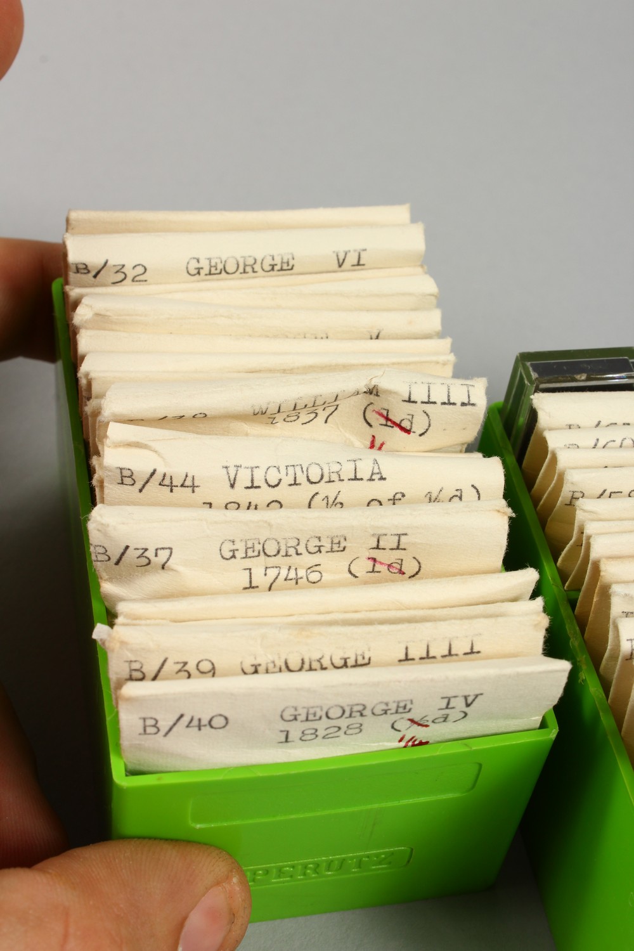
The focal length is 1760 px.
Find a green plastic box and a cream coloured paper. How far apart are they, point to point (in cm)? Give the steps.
Green plastic box: at (316, 801), depth: about 21.2 cm
Cream coloured paper: at (331, 711), depth: about 20.1 cm
Gap in the image plane: about 1.2 cm
Depth gap = 21.2 - 20.1 = 1.1 cm
Straight-line distance = sqrt(gap in the image plane^2 + depth gap^2) = sqrt(1.2^2 + 1.1^2) = 1.6 cm
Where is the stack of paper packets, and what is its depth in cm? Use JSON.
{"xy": [289, 491], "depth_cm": 21.3}
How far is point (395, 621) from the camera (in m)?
0.21
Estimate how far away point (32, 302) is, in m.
0.28
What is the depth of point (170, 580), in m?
0.21
